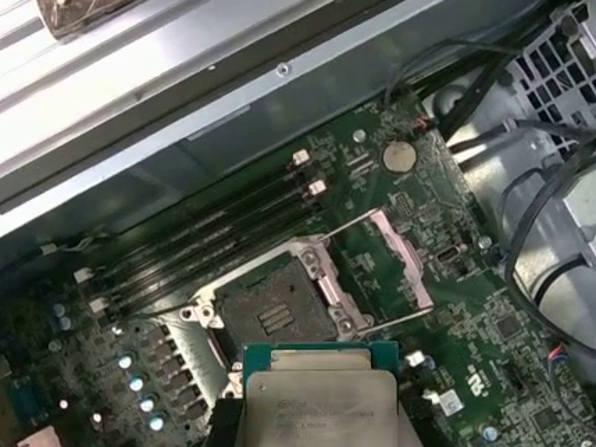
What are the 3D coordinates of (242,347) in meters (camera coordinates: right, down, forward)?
(-0.033, 0.075, 0.334)

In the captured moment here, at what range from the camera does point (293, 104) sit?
0.883 feet

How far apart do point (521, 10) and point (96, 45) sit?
0.28 metres

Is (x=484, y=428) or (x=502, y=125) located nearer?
(x=484, y=428)

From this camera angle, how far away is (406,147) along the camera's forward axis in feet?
1.10

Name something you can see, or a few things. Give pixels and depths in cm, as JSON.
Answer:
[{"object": "cpu cover", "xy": [406, 250], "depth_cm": 33.4}]

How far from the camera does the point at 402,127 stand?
0.34 metres

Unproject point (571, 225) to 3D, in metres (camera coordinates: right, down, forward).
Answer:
(0.131, 0.001, 0.264)

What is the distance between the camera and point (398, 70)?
0.31 m

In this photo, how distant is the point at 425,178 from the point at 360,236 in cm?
5.4

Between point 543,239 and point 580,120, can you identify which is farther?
point 543,239

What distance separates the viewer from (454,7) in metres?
0.25

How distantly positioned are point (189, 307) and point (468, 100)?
218mm

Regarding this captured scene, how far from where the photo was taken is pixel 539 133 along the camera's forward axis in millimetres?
352

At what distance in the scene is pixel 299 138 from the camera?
342mm

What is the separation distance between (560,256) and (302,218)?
0.546ft

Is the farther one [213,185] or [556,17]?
[213,185]

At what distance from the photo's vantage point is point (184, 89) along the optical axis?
194 millimetres
